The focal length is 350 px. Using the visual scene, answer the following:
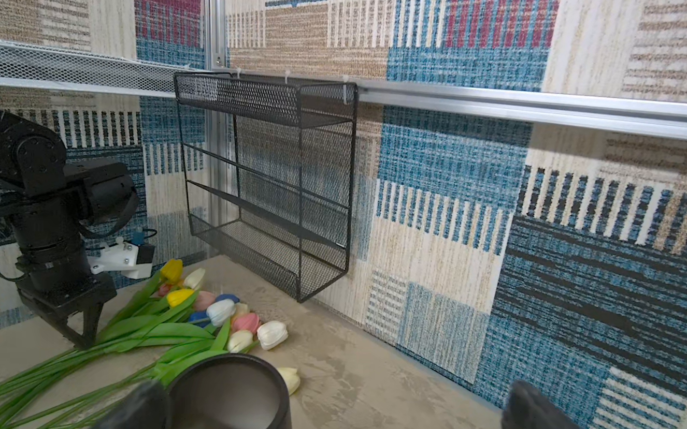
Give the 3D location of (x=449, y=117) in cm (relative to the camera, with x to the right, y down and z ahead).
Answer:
(15.0, -12.8, 49.4)

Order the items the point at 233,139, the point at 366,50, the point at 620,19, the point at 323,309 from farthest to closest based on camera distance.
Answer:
1. the point at 233,139
2. the point at 323,309
3. the point at 366,50
4. the point at 620,19

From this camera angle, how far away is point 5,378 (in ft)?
1.483

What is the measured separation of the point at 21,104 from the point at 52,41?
10.7 cm

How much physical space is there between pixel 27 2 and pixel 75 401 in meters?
0.549

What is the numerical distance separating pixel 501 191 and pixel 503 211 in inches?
1.05

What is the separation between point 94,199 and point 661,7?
631mm

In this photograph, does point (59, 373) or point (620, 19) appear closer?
point (620, 19)

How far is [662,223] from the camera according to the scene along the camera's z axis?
38.1 cm

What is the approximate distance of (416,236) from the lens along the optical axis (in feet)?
1.849

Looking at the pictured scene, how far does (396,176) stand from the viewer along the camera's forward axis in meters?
0.565

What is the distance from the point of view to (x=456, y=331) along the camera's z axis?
548mm

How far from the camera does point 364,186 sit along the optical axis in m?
0.606

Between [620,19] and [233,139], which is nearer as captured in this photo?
[620,19]

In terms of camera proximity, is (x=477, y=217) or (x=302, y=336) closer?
(x=477, y=217)

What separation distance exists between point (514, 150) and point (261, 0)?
0.527m

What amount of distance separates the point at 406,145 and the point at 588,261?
0.900ft

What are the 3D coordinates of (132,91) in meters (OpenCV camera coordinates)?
(-0.371, -0.203, 0.603)

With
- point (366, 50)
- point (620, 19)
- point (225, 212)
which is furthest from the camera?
point (225, 212)

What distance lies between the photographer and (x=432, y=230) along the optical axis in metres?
0.545

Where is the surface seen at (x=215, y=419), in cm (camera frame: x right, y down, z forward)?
(-8.0, 12.0, 22.0)

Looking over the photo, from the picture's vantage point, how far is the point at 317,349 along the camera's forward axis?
0.567 metres

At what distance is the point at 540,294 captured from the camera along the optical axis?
468mm
